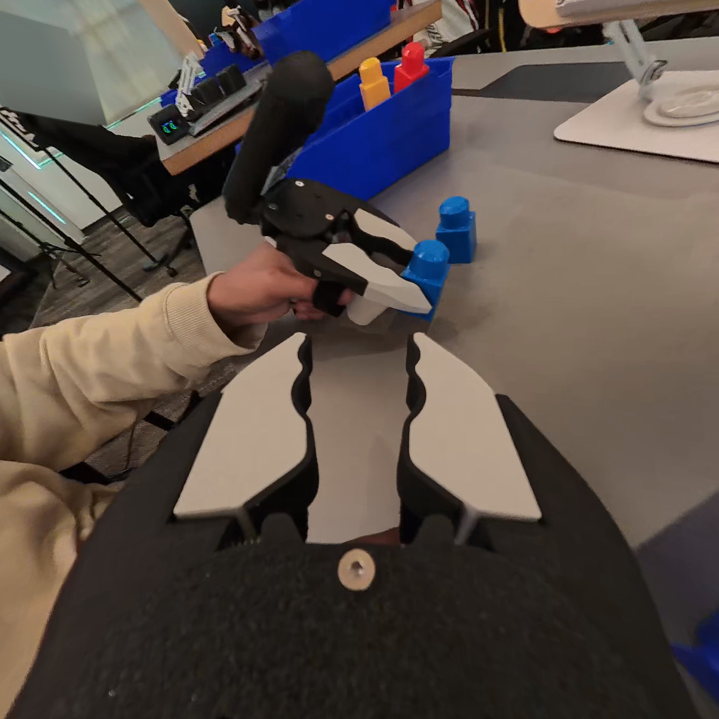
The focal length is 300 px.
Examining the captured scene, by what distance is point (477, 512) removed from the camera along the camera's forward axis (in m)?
0.061

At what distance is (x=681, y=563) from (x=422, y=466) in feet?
0.562

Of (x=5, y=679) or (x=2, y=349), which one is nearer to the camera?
(x=5, y=679)

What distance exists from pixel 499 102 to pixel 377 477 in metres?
0.634

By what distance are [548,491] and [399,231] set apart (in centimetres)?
23.9

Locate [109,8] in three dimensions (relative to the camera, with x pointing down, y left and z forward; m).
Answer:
(-3.661, 2.598, 3.187)

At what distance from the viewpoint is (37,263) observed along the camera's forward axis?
134.22 inches

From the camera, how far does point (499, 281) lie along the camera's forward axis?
28.2 cm

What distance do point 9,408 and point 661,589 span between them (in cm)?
53.7

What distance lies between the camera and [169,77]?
3.631 metres

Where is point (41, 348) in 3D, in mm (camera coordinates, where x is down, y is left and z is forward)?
(-11, 342, 330)

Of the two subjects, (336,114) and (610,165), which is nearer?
(610,165)

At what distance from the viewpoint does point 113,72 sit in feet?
11.307

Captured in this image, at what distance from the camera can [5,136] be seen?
131.28 inches

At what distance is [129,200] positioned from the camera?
199.7 centimetres

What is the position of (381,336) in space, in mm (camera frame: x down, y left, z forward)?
(-22, -21, 291)

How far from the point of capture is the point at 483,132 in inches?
18.35

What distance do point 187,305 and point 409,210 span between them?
0.298 meters

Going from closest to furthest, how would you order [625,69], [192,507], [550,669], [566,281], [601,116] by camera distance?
[550,669], [192,507], [566,281], [601,116], [625,69]

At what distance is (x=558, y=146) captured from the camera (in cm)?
37.8

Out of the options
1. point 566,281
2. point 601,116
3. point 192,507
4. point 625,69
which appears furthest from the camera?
point 625,69

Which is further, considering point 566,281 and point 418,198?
point 418,198

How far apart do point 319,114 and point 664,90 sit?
45.1cm
